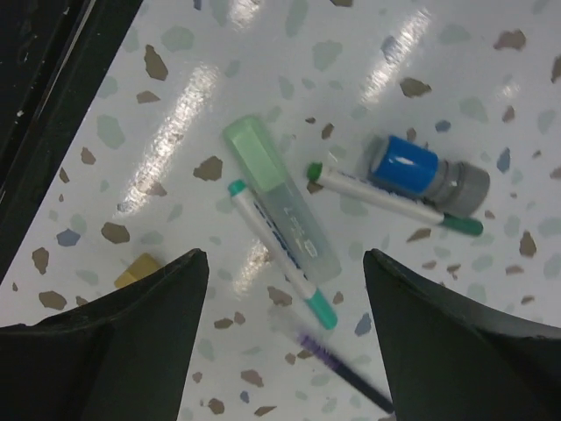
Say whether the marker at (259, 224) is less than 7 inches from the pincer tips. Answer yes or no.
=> Yes
